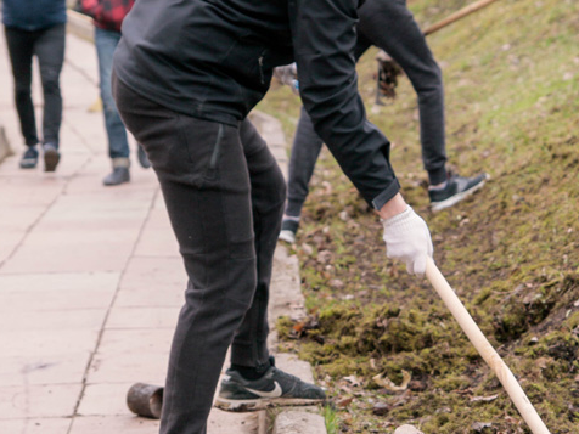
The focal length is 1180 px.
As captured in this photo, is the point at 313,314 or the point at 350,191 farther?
the point at 350,191

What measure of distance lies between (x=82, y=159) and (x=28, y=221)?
2.06 meters

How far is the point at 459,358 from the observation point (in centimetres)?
430

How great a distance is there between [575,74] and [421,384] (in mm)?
4106

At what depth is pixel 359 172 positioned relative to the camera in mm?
3098

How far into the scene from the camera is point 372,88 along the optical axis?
10.9 meters

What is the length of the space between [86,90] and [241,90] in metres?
10.6

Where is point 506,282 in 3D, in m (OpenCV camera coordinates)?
(0.89, 0.27, 4.79)

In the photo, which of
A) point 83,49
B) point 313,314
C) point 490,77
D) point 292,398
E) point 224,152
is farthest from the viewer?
point 83,49

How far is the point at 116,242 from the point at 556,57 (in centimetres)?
389

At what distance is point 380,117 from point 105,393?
5.25 m

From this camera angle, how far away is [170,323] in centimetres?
522

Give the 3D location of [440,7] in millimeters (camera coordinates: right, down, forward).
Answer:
(1731, -2393, 13373)

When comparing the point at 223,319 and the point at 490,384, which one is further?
the point at 490,384

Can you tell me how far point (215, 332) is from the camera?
3291mm

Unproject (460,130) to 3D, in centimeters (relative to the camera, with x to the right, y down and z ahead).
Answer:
(115, -58, 791)

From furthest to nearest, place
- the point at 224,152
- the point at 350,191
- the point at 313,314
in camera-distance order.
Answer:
the point at 350,191, the point at 313,314, the point at 224,152

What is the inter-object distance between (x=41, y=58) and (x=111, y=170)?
1011mm

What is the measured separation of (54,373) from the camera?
15.4ft

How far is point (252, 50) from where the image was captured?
313cm

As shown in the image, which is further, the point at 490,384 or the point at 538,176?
the point at 538,176

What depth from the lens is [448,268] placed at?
5.36 metres

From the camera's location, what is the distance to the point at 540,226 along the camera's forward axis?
524cm
